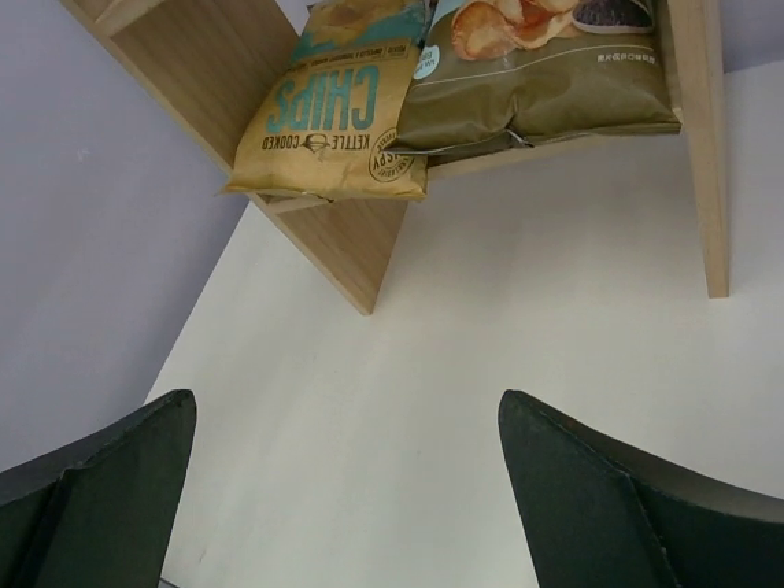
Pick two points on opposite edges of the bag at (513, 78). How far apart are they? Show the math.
Actual size ≈ 15.8 cm
Edges: (414, 78), (664, 78)
Apparent size = 664 − 414 = 250 px
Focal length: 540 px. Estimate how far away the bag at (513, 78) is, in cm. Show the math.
Depth = focal length × actual size ÷ apparent size = 540 × 15.8 ÷ 250 = 34.1 cm
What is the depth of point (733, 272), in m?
0.476
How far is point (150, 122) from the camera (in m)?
0.929
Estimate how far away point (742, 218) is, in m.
0.497
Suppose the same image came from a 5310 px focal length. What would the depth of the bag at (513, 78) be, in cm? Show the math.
Depth = focal length × actual size ÷ apparent size = 5310 × 15.8 ÷ 250 = 335.6 cm
